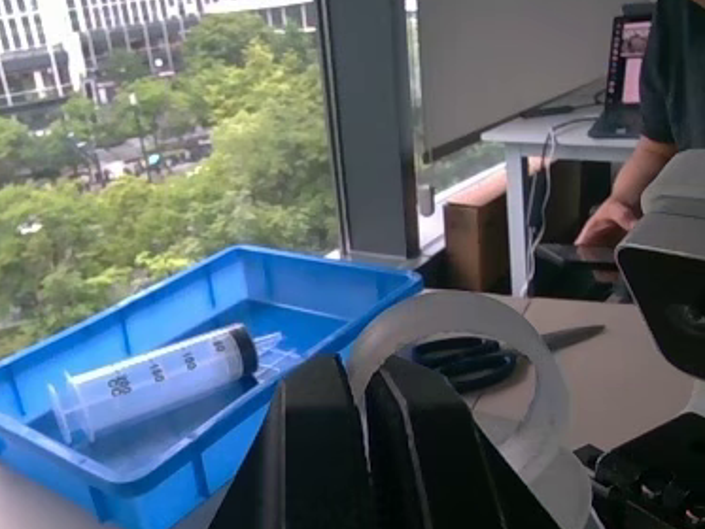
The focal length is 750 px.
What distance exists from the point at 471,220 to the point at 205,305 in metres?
0.495

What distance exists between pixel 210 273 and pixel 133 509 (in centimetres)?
32.0

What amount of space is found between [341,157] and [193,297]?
482 mm

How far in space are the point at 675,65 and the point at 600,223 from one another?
225 millimetres

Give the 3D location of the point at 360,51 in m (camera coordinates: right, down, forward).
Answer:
(0.011, -0.287, 1.072)

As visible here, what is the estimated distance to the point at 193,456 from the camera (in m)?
0.437

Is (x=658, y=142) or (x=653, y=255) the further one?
(x=658, y=142)

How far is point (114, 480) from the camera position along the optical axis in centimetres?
40.3

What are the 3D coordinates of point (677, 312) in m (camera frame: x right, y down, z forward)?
(0.061, 0.009, 0.147)

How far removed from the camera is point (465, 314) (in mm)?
102

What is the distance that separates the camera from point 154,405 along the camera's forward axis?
21.55 inches

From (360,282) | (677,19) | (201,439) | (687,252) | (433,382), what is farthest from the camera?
(677,19)

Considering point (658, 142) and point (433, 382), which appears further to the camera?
point (658, 142)

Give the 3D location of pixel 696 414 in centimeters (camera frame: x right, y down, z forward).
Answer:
(7.6, 3.4, 17.1)

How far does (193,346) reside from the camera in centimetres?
55.4

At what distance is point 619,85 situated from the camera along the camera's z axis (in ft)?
3.466

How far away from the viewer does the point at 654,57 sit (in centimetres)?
99.4

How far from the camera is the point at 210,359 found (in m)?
0.557

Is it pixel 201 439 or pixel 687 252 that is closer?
pixel 687 252

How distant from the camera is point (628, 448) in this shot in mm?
163

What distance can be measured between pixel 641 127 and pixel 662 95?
4.3 centimetres

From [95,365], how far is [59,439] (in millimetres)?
98

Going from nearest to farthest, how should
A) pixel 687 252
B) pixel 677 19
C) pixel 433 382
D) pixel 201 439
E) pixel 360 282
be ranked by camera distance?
pixel 433 382 → pixel 687 252 → pixel 201 439 → pixel 360 282 → pixel 677 19
